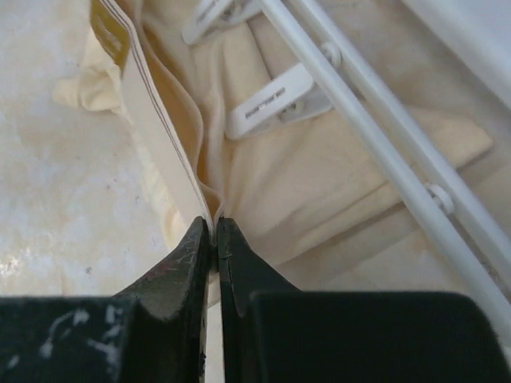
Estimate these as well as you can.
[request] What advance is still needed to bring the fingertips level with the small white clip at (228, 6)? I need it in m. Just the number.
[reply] 0.113
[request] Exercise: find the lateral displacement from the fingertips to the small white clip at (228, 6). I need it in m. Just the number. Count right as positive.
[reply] 0.005
